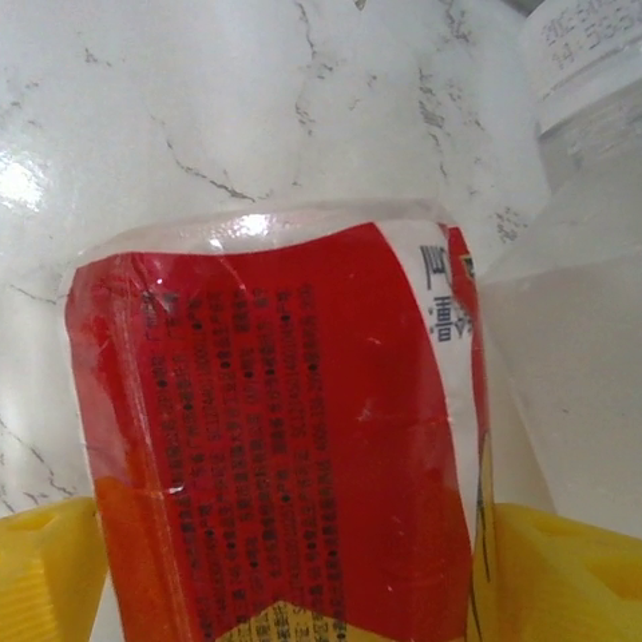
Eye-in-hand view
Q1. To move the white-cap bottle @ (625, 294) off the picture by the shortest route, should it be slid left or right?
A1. right

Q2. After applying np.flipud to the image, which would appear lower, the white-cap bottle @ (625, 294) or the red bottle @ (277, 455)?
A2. the white-cap bottle

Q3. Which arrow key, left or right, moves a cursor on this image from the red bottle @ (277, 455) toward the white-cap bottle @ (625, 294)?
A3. right

